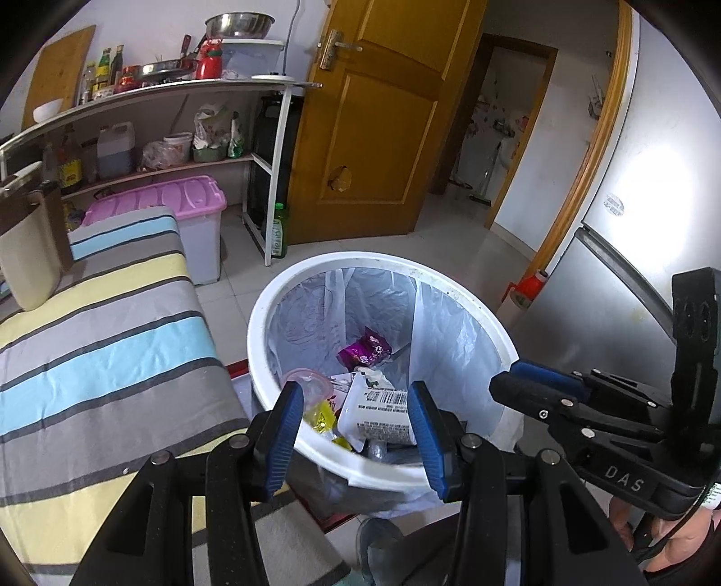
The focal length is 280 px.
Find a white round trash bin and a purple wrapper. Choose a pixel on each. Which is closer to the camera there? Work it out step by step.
White round trash bin: at (271, 311), depth ≈ 21.9 cm
Purple wrapper: at (362, 350), depth ≈ 35.1 cm
Depths: 21.9 < 35.1
Closer to the camera: white round trash bin
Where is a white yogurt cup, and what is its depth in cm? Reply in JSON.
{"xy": [376, 412], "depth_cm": 21.9}
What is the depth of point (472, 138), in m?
2.48
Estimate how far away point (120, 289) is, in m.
0.19
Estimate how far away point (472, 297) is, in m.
0.29
